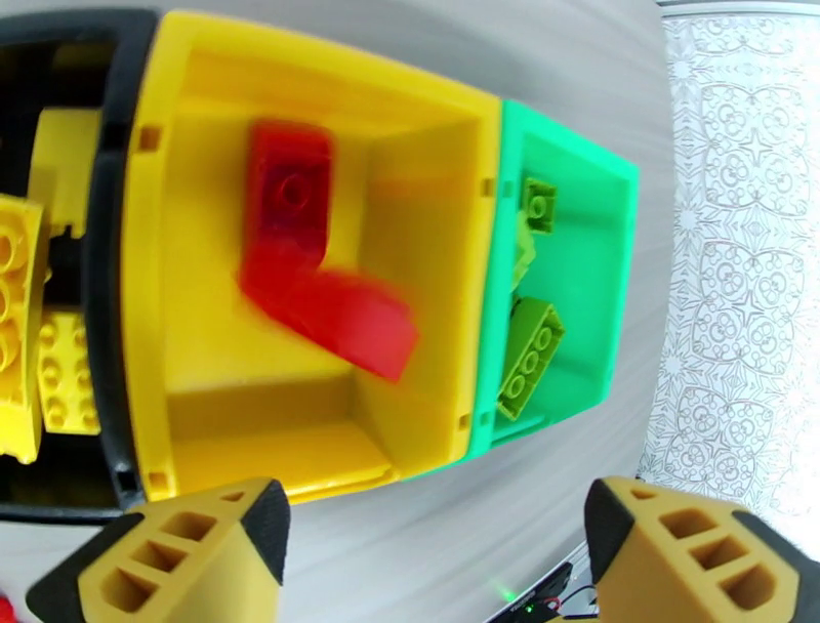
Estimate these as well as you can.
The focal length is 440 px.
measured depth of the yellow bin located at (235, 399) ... 0.18 metres.
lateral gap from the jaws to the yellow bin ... Left: 0.09 metres.
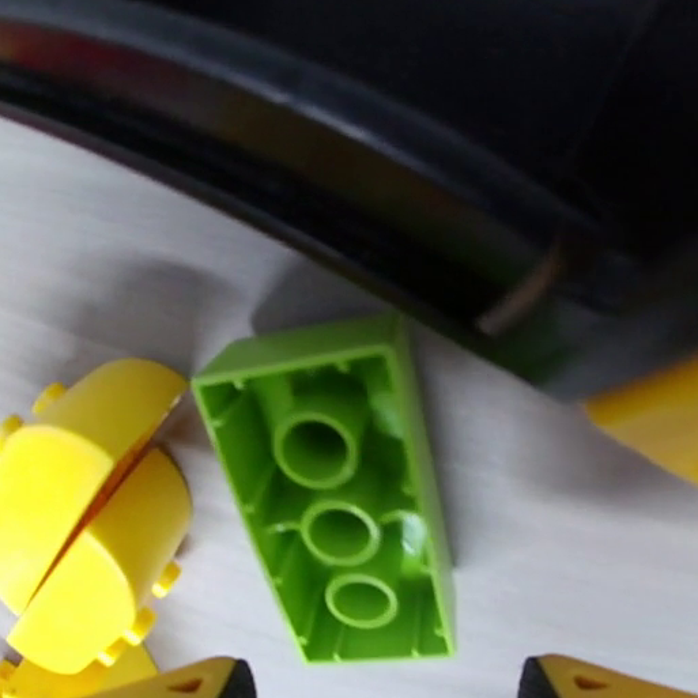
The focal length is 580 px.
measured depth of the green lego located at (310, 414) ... 0.08 metres.
